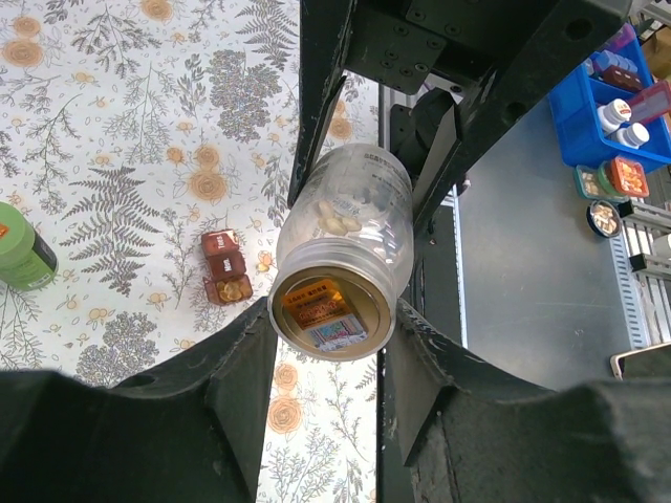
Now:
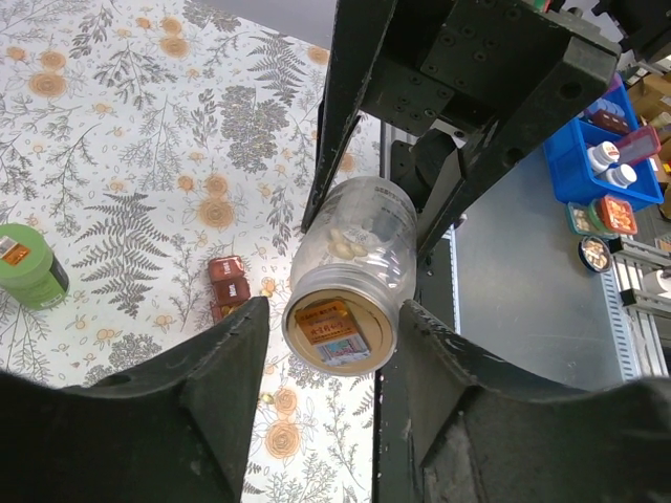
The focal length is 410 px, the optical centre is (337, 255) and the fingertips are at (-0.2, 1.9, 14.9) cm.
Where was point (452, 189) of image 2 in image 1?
[448, 151]
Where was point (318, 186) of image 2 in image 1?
[300, 158]
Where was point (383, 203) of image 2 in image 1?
[374, 171]
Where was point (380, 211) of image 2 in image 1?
[371, 180]
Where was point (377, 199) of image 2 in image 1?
[368, 167]
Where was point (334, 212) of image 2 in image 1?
[321, 183]
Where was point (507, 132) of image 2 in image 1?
[507, 83]
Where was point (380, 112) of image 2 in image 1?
[367, 71]
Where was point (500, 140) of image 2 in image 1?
[499, 94]
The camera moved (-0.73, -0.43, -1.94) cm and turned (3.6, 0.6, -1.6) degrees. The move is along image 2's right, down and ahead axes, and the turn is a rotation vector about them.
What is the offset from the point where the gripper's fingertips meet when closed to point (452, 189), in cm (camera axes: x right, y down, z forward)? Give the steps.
Same point in image 1: (448, 151)
Lens distortion: small
Corrected for the turn = (448, 151) rotated by (-3.6, -0.6, 1.6) degrees = (444, 181)
Disparity in x = 444 − 452 = -8 px, too small to triangulate
Depth ≈ 18.9 cm
Right of the camera = (x − centre x) × depth ÷ focal length = (452 − 337) × 18.9 ÷ 410 = 5.3 cm
Down from the camera = (y − centre y) × depth ÷ focal length = (189 − 255) × 18.9 ÷ 410 = -3.0 cm
Offset = (right, down, depth) − fingertips = (5.3, -3.0, 18.9) − (-0.2, 1.9, 14.9) = (5.5, -4.9, 4.0) cm
Would closing now pinch that exact spot? no
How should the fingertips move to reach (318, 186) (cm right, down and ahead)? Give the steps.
Same point in image 1: (300, 158)
Lens distortion: small
Corrected for the turn = (300, 158) rotated by (-3.6, -0.6, 1.6) degrees = (299, 184)
Disparity in x = 299 − 318 = -19 px
Pixels from centre = 299 − 337 = -38 px
Depth = (focal length × move right − pixels from centre × move ahead) ÷ disparity = (410 × (-0.73) − (-38) × (-1.94)) ÷ (-19) = (-299.3 − 73.72) ÷ (-19) = -373.02 ÷ (-19) = 19.6 cm
Right of the camera = (x − centre x) × depth ÷ focal length = (318 − 337) × 19.6 ÷ 410 = -0.9 cm
Down from the camera = (y − centre y) × depth ÷ focal length = (186 − 255) × 19.6 ÷ 410 = -3.3 cm
Offset = (right, down, depth) − fingertips = (-0.9, -3.3, 19.6) − (-0.2, 1.9, 14.9) = (-0.7, -5.2, 4.7) cm
Would closing now pinch that exact spot? no
